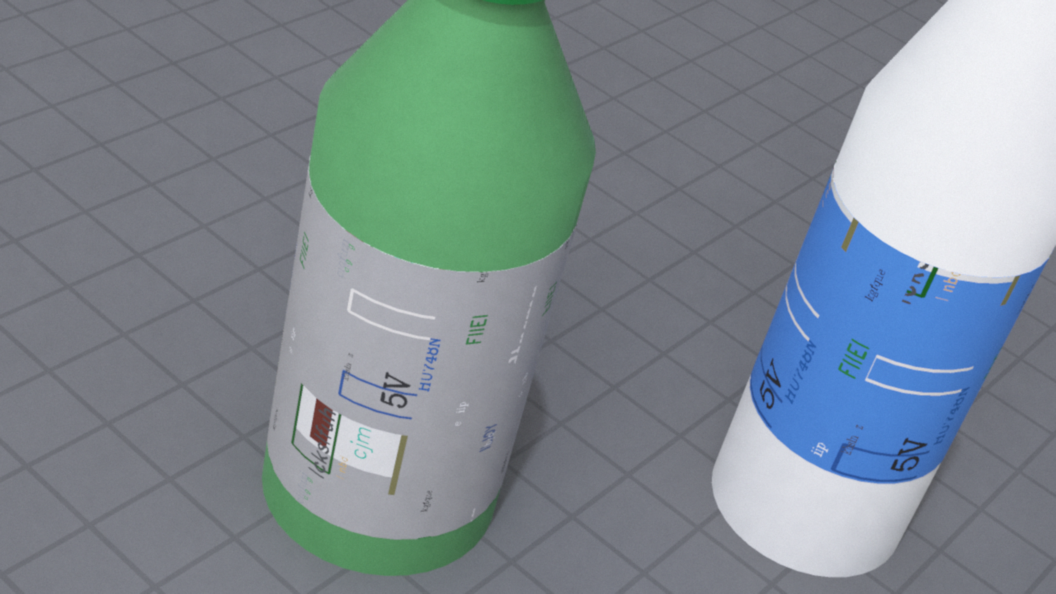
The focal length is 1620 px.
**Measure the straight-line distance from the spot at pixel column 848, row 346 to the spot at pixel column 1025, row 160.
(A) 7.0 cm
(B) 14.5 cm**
(A)

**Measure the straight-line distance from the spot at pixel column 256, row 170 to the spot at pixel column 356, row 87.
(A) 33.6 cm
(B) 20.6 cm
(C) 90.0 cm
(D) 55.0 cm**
(B)

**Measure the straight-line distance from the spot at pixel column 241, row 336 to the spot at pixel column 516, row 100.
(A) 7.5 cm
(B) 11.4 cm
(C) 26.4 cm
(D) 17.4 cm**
(D)

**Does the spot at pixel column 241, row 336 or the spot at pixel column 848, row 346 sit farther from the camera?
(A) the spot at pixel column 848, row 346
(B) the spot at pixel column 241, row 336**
(B)

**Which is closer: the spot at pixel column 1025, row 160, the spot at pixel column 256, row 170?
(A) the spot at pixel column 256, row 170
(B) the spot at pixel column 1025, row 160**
(B)

